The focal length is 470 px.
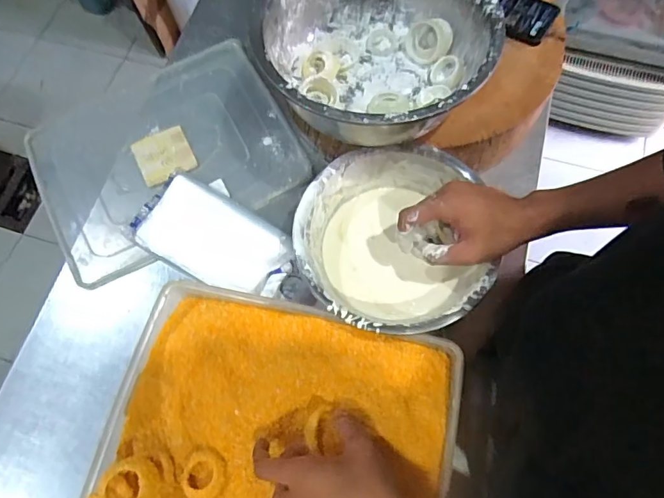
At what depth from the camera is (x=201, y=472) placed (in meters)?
0.500

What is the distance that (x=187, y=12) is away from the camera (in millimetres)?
1631

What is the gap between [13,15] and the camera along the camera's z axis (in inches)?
74.23

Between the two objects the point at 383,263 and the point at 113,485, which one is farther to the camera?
the point at 383,263

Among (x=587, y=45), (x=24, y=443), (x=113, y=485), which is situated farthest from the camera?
(x=587, y=45)

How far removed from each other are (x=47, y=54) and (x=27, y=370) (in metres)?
1.583

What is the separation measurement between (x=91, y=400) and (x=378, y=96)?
1.699ft

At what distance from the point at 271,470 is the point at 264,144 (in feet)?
1.444

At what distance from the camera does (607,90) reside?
1.510m

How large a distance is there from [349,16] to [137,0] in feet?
4.215

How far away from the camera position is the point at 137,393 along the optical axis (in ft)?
1.758

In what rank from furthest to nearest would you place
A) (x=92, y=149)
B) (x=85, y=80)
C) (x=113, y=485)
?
(x=85, y=80) > (x=92, y=149) > (x=113, y=485)

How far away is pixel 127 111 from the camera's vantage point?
2.323ft

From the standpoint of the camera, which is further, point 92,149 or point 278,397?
point 92,149

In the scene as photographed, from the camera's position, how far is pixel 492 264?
525mm

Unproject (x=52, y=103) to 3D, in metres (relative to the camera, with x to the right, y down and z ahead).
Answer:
(-1.120, -0.585, 1.884)

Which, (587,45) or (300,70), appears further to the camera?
(587,45)

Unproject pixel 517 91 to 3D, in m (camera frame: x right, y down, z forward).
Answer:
(0.246, -0.209, 0.621)

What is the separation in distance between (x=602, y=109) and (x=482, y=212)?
140.6 centimetres

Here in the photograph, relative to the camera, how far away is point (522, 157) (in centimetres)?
67.5

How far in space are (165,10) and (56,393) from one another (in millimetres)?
1520

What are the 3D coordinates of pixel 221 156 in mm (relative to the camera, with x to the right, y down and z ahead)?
(-161, -135, 683)

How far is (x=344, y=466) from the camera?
406mm
